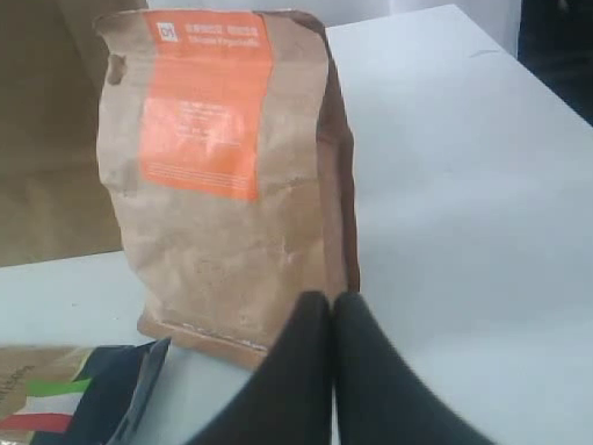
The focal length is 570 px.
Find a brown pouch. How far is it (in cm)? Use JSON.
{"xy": [225, 143], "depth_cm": 26.6}
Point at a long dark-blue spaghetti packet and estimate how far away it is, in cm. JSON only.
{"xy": [37, 411], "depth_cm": 30.2}
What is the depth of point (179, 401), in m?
0.325
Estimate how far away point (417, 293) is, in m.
0.347
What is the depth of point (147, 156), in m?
0.291
